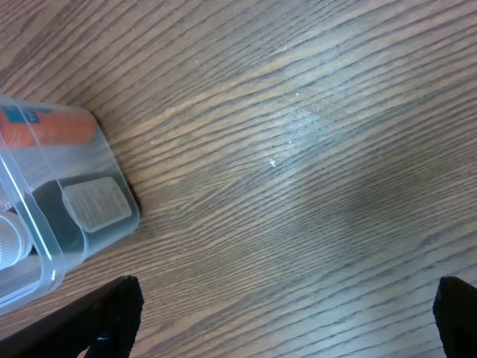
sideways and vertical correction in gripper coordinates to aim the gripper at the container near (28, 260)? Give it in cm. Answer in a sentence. To line the gripper up with the container near (28, 260) in its own frame, it should move 14.5 cm to the left and 4.6 cm down.
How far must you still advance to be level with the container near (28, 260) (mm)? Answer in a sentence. The approach depth from the fingertips to the container near (28, 260) is about 72 mm.
